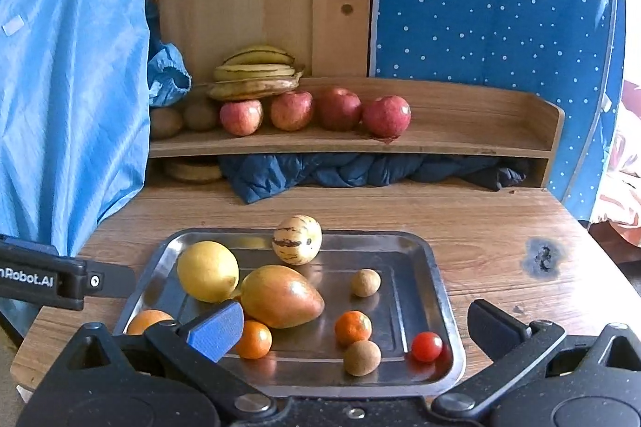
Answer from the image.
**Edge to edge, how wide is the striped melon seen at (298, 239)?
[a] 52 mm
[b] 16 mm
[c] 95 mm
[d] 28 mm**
[a] 52 mm

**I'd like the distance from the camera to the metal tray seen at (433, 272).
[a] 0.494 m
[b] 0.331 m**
[b] 0.331 m

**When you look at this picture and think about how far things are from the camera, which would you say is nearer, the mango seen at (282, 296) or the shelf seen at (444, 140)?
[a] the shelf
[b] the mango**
[b] the mango

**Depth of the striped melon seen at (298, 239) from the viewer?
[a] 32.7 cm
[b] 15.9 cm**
[a] 32.7 cm

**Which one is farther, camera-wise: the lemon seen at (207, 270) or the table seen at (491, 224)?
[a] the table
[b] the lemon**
[a] the table

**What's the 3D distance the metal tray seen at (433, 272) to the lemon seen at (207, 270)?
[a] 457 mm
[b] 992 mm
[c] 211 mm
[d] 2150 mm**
[c] 211 mm

